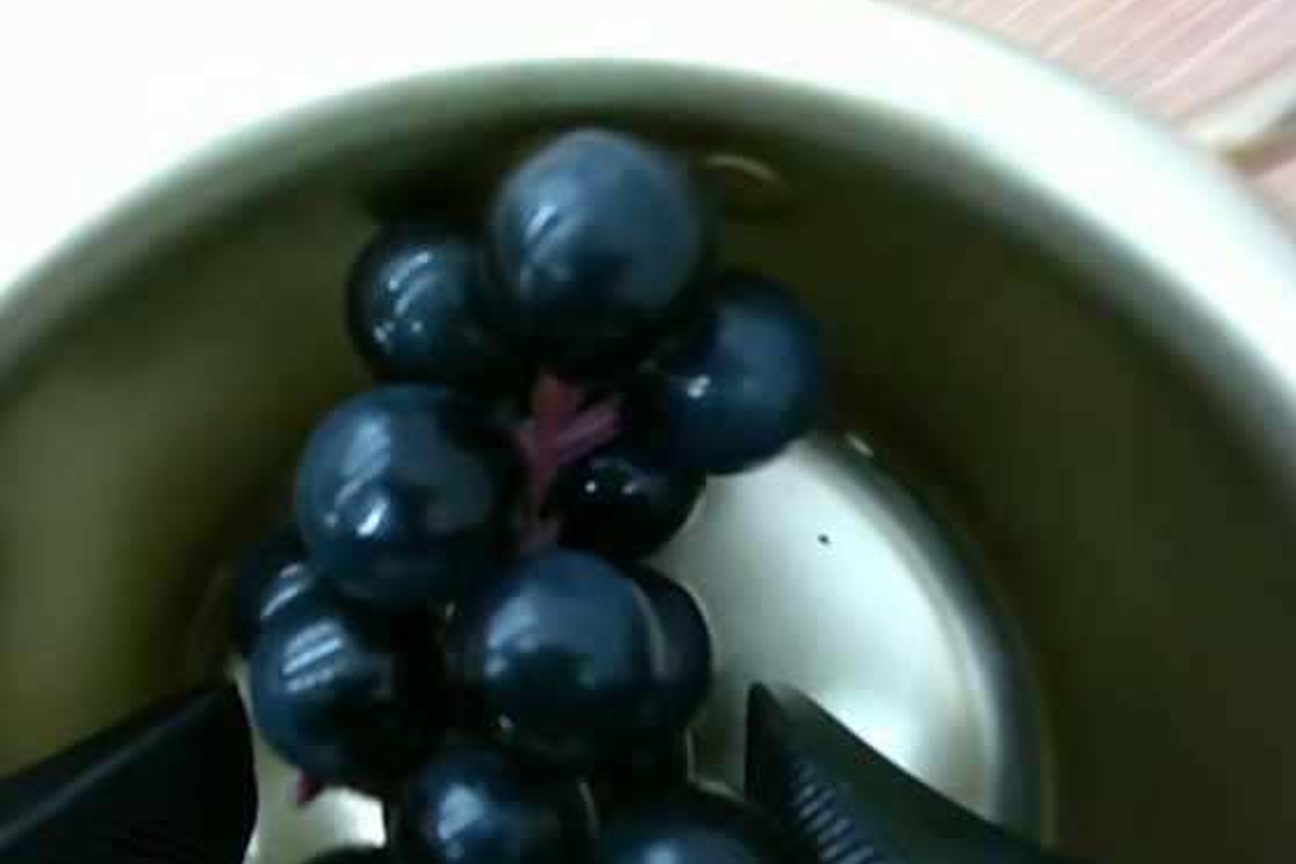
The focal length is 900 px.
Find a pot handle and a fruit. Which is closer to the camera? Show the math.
Pot handle: pixel (1273, 119), depth ≈ 13.6 cm
Fruit: pixel (602, 224), depth ≈ 7.6 cm
Depths: 7.6 < 13.6
Closer: fruit
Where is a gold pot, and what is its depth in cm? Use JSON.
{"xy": [1046, 565], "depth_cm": 11.3}
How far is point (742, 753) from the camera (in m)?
0.136
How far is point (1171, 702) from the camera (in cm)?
9.9
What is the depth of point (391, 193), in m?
0.090
